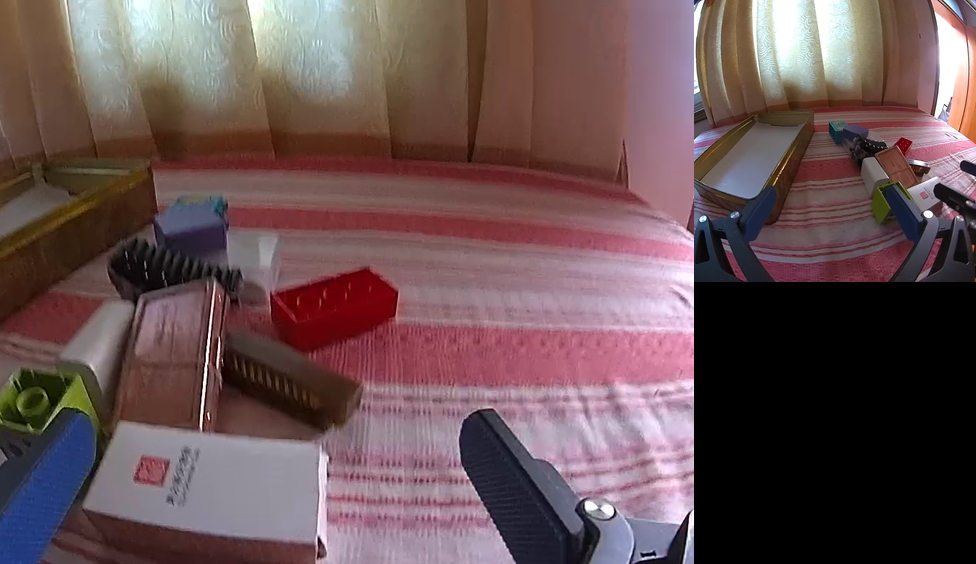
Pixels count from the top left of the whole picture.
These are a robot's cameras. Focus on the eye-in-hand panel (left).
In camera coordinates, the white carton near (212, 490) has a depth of 4.8in.
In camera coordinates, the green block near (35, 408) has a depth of 5.0in.
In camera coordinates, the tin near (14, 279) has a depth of 9.1in.
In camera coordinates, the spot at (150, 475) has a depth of 4.9in.
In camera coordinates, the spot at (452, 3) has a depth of 17.4in.
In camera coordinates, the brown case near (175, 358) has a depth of 6.6in.
